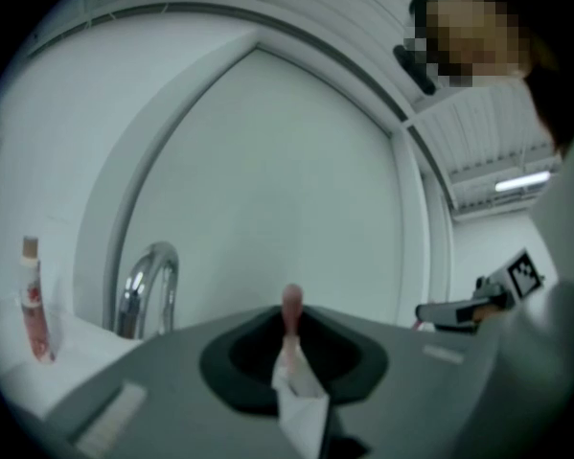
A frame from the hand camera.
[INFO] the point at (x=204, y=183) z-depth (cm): 41.0
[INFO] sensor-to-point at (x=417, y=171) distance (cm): 104.9
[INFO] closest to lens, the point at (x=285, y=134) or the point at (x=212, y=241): point at (x=212, y=241)
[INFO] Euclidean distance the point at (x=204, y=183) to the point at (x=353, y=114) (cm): 128.1
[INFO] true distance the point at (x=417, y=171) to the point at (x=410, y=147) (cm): 32.0
